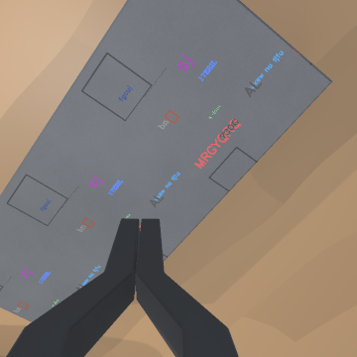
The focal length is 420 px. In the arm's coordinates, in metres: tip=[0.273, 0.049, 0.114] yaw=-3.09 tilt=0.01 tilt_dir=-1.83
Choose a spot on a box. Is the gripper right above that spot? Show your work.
Box: pixel (138, 146)
Spot straight below the gripper: (148, 160)
Gap right in the picture ~ -0.005 m
Gap up in the picture ~ 0.007 m
Picture right, in the arm's axes = (cos(yaw), sin(yaw)) = (cos(-3.09), sin(-3.09)) = (-0.999, -0.052)
Picture up, in the arm's axes = (-sin(yaw), cos(yaw)) = (0.052, -0.999)
Move = gap right * picture right + gap up * picture up = -0.005 * (-0.999, -0.052) + 0.007 * (0.052, -0.999) = (0.005, -0.007) m
New position = tip + move = (0.273, 0.049) + (0.005, -0.007) = (0.278, 0.042) m
Length of the move = sqrt(0.005**2 + (-0.007)**2) = 0.009 m
Lined up (within 0.02 m)? 0.009 < 0.02, so yes
